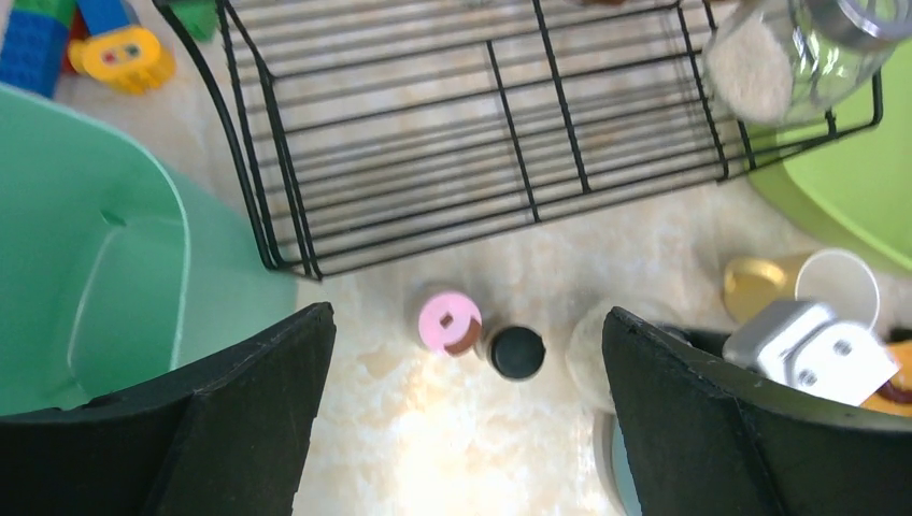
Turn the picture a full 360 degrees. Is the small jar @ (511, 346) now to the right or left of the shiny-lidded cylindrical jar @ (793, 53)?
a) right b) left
b
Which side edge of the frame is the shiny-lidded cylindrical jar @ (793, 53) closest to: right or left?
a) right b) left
a
